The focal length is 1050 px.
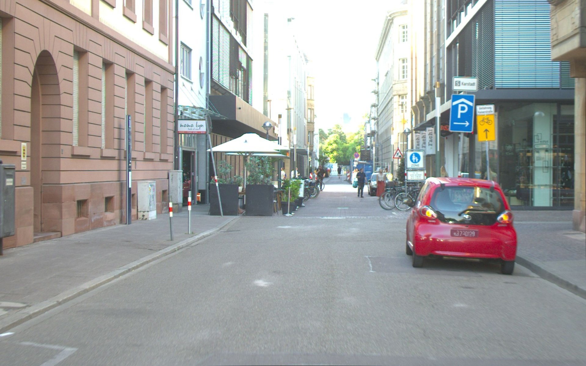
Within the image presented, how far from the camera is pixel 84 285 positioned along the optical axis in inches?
554

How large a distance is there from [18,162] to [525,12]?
74.7 feet

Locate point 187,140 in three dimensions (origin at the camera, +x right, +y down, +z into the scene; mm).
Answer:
(-3735, -1381, 37679)

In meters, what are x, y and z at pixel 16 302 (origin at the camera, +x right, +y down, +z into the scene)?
(-3.21, 1.43, 12.23)

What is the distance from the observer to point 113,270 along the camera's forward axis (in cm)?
1599

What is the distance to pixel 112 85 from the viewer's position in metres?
26.2

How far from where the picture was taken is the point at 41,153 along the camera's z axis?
70.5ft

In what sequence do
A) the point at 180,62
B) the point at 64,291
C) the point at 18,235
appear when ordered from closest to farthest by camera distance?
1. the point at 64,291
2. the point at 18,235
3. the point at 180,62

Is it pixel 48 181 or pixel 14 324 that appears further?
pixel 48 181

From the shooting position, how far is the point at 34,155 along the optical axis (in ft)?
62.6

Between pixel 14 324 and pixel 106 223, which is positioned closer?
pixel 14 324

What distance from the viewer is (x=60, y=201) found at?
848 inches

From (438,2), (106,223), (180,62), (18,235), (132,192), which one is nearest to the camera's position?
(18,235)

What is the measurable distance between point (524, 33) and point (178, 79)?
1205 cm

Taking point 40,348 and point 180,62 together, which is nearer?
point 40,348

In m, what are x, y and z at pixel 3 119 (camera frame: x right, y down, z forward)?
(-4.99, -1.03, 18.13)

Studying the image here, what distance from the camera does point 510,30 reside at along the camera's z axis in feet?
119

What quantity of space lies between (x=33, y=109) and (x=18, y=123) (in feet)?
2.16

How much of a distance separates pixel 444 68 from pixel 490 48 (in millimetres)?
23794

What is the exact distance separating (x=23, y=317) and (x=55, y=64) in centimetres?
1083

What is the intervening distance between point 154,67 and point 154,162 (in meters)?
2.76

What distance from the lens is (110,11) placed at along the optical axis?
2528 cm

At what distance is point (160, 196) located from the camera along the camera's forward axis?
2977cm
